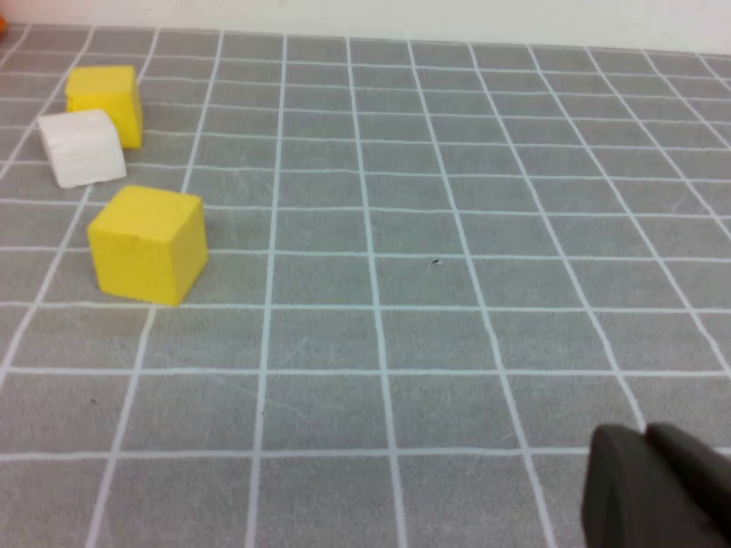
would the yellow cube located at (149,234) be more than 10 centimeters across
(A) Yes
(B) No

B

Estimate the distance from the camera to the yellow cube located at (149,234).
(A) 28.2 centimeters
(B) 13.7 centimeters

A

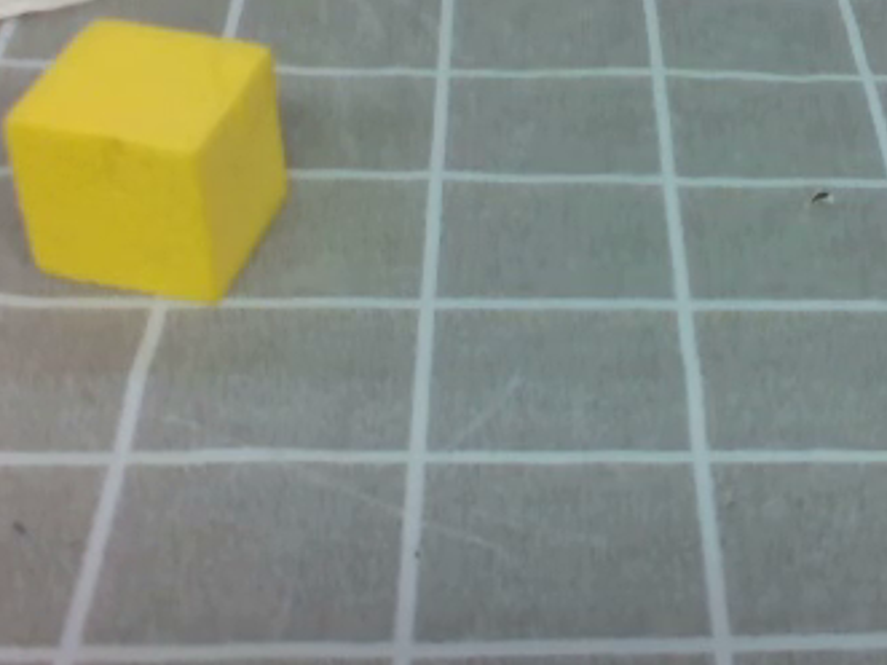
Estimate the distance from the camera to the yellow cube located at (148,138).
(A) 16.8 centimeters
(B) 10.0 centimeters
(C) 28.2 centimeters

C

